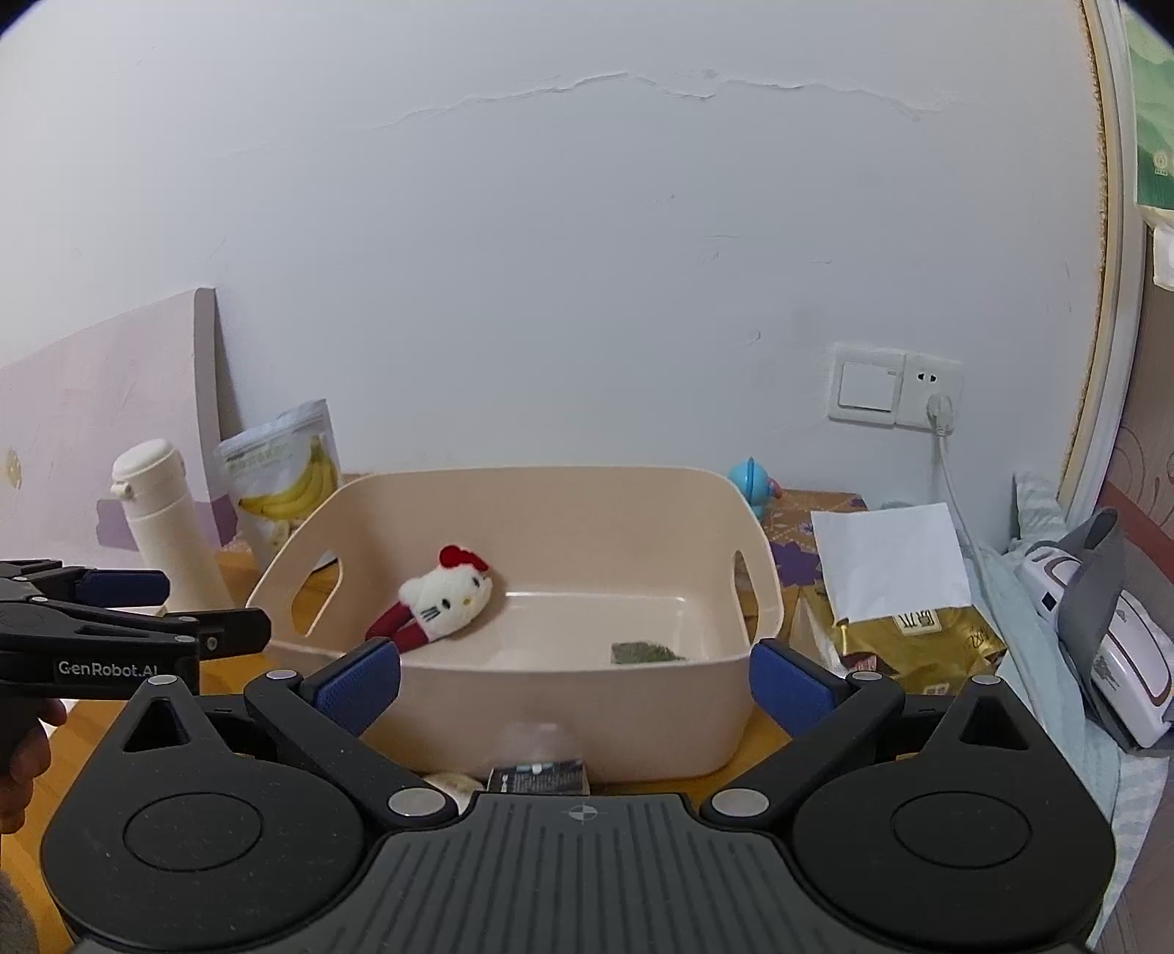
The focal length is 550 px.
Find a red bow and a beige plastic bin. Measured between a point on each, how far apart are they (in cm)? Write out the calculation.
Red bow: at (455, 557), depth: about 40.7 cm
Beige plastic bin: at (513, 696), depth: about 23.5 cm
Difference in the image plane: about 8.2 cm
Depth difference = 40.7 - 23.5 = 17.2 cm
Straight-line distance = sqrt(difference in the image plane^2 + depth difference^2) = sqrt(8.2^2 + 17.2^2) = 19.1 cm
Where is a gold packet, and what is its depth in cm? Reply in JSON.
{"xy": [916, 638], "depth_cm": 29.1}
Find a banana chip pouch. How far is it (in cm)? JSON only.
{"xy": [282, 478], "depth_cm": 45.4}
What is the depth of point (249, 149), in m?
0.476
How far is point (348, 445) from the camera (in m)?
0.667
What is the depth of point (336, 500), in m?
0.377
